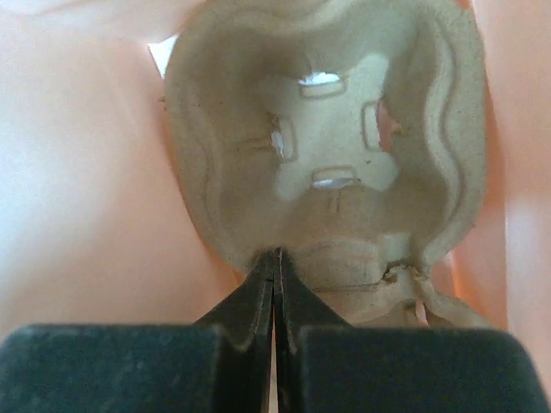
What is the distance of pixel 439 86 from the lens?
123mm

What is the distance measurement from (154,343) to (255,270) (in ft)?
0.287

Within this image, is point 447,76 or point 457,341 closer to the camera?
point 457,341

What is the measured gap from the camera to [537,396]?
0.099 feet

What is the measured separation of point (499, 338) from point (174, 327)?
0.029 meters

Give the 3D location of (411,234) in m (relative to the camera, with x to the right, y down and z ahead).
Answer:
(0.052, 0.011, 0.143)

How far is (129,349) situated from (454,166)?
0.412ft

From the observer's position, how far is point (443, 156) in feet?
0.425

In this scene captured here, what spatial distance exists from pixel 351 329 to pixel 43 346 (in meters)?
0.027

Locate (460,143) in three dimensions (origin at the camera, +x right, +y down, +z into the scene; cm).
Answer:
(6.3, -2.1, 12.8)

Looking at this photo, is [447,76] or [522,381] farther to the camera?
[447,76]

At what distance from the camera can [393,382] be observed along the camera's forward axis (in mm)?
31

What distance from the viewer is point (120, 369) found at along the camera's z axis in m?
0.032

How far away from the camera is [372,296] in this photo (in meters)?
0.144

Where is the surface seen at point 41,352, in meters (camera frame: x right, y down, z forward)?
(-0.020, 0.013, 0.033)

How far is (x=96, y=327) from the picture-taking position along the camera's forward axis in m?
0.034

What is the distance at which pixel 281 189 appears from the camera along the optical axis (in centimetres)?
16.8

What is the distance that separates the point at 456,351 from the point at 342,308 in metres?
0.117

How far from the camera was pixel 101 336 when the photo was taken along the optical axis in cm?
3.3

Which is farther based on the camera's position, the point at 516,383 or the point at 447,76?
the point at 447,76

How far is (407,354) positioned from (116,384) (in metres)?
0.025
